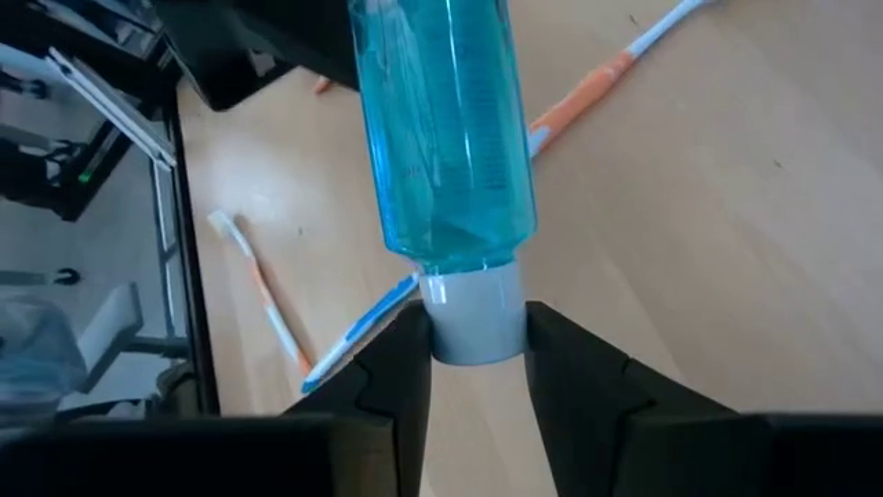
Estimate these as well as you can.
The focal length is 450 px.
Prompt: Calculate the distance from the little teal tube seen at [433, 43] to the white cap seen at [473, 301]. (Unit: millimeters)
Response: about 51mm

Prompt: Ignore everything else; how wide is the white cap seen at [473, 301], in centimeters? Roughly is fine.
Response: about 2cm

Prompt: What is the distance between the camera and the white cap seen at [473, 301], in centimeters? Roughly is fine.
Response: about 9cm

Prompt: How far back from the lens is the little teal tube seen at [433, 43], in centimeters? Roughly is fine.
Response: about 9cm

